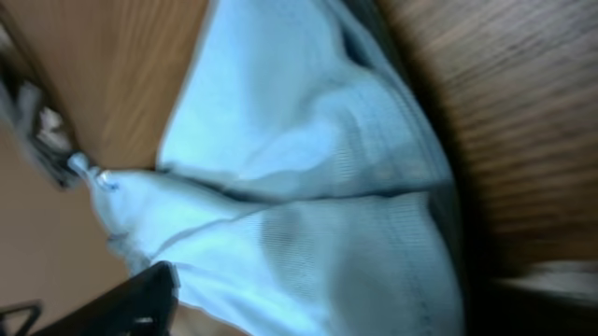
If I'm looking through this camera, how far away is the spot at pixel (534,259) in cm? Round it. Digits only.
=> 7
If I'm looking through this camera, how far away is the spot at pixel (525,190) in cm? Round it. Digits only.
=> 7
If I'm looking through this camera, how far away is the spot at pixel (287,83) in cm? Round it. Digits only.
=> 10
If I'm looking through this camera, how far away is the spot at pixel (86,114) in cm? Round it. Digits only.
=> 38
If I'm looking through this camera, how far away is the spot at pixel (450,110) in cm? Round it. Digits only.
=> 7
If I'm looking through this camera, how far away is the spot at pixel (567,203) in cm? Round it. Digits only.
=> 6
How far is the spot at pixel (458,176) from where the picture was taken in cm? Round it. Digits only.
=> 8
